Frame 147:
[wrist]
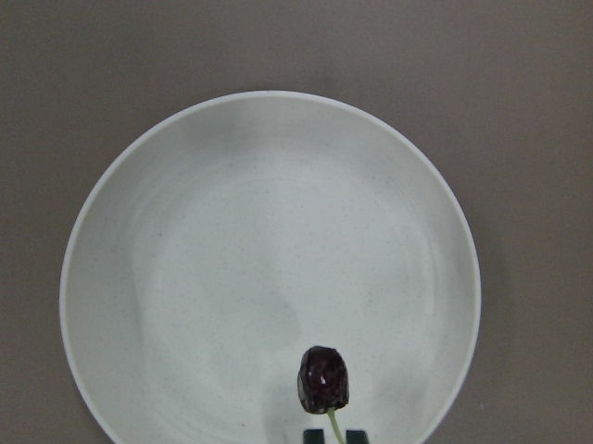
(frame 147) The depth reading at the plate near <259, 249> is 21.4 centimeters.
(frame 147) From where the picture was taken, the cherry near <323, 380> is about 15.8 centimeters away.
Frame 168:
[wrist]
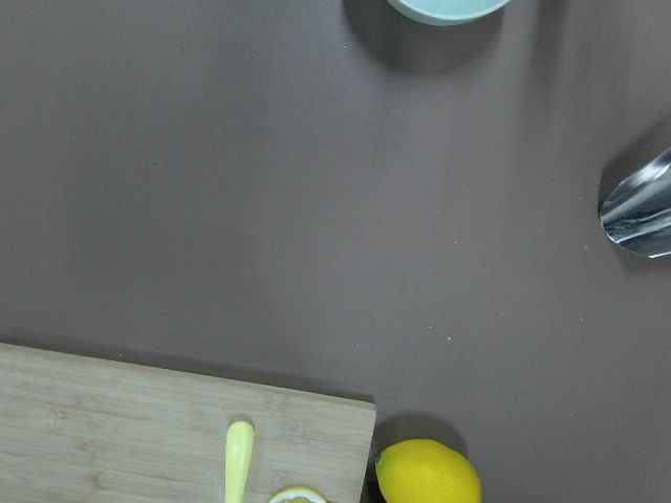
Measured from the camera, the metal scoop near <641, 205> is 40.6 centimeters away.
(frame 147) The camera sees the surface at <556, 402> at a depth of 23.4 centimeters.
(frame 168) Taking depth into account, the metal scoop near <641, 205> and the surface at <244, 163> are 33.4 centimeters apart.
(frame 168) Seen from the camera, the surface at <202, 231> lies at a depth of 40.4 centimeters.
